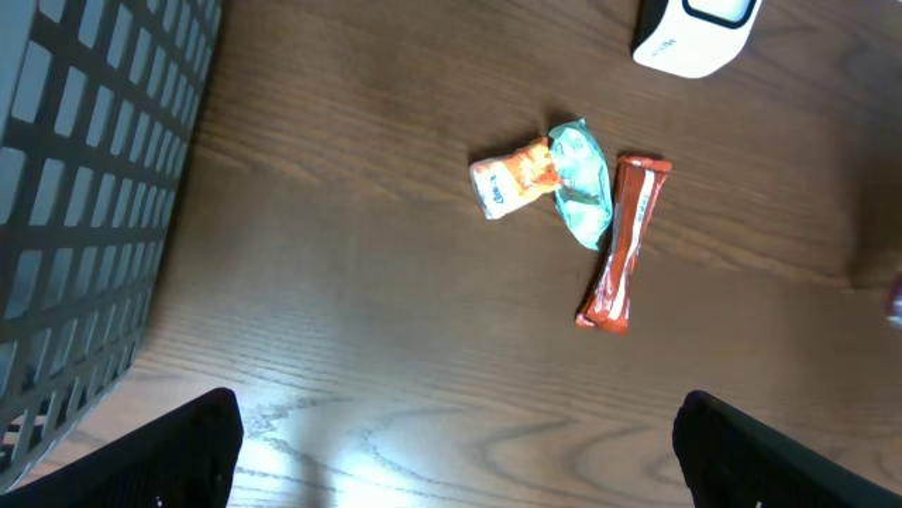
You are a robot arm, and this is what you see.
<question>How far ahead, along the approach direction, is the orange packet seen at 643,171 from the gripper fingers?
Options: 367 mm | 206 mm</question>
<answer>367 mm</answer>
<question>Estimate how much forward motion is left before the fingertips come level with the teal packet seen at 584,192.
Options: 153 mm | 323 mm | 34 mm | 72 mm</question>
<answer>323 mm</answer>
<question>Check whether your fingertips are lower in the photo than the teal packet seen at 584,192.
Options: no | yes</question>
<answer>yes</answer>
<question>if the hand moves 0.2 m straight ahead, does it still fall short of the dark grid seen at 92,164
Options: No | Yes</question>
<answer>No</answer>
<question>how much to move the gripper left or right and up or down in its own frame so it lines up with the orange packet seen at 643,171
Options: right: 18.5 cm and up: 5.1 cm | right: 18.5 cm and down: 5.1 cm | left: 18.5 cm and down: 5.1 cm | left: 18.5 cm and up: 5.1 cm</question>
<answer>right: 18.5 cm and down: 5.1 cm</answer>
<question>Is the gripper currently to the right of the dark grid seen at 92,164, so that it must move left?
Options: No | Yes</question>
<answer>Yes</answer>
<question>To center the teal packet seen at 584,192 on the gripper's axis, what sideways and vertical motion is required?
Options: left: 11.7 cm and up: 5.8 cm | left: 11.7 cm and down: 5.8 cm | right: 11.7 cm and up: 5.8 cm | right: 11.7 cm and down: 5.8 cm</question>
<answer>right: 11.7 cm and down: 5.8 cm</answer>
